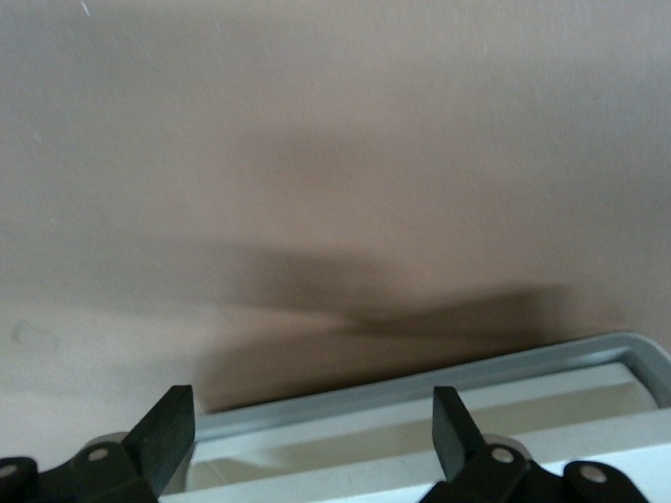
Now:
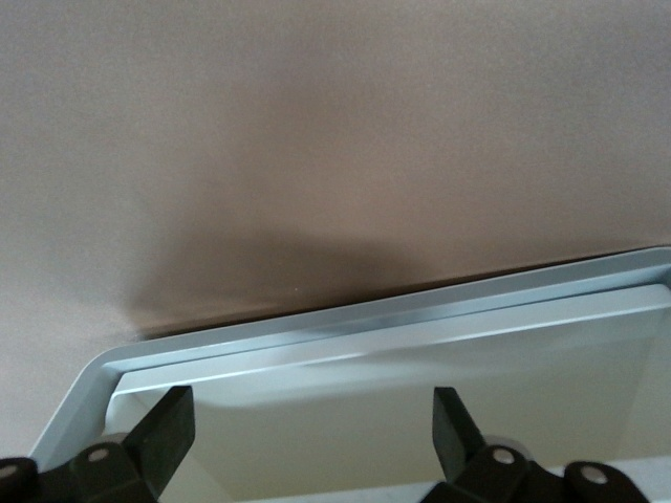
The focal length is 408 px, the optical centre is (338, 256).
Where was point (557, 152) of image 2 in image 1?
[530, 272]
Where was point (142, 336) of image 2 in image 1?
[207, 412]
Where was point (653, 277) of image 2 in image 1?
[613, 358]
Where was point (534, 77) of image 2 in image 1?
[508, 227]
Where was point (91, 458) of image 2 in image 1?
on the gripper
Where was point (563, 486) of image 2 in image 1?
on the gripper
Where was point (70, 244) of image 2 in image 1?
[161, 344]
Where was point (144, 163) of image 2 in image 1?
[227, 288]
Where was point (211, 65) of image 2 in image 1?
[284, 226]
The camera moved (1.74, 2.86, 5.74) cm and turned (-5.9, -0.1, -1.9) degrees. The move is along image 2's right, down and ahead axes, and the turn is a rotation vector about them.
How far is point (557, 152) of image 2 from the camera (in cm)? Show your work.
Same point in image 1: (530, 272)
Lens distortion: small
Without the rotation = (530, 272) rotated by (5.9, 0.1, 1.9) degrees = (531, 236)
Parallax in y = 236 - 152 = 84 px
Pixels from centre = 236 - 256 = -20 px
Depth = (focal length * move down - pixels from centre * move ahead) / parallax = (408 * 2.86 - (-20) * 5.74) / 84 = (1166.88 - (-114.8)) / 84 = 1281.68 / 84 = 15.3 cm
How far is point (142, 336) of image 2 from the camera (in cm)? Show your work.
Same point in image 1: (207, 412)
Lens distortion: small
Without the rotation = (207, 412) rotated by (5.9, 0.1, 1.9) degrees = (208, 361)
Parallax in x = 208 - 142 = 66 px
Pixels from centre = 208 - 338 = -130 px
Depth = (focal length * move right - pixels from centre * move ahead) / parallax = (408 * 1.74 - (-130) * 5.74) / 66 = (709.92 - (-746.2)) / 66 = 1456.12 / 66 = 22.1 cm
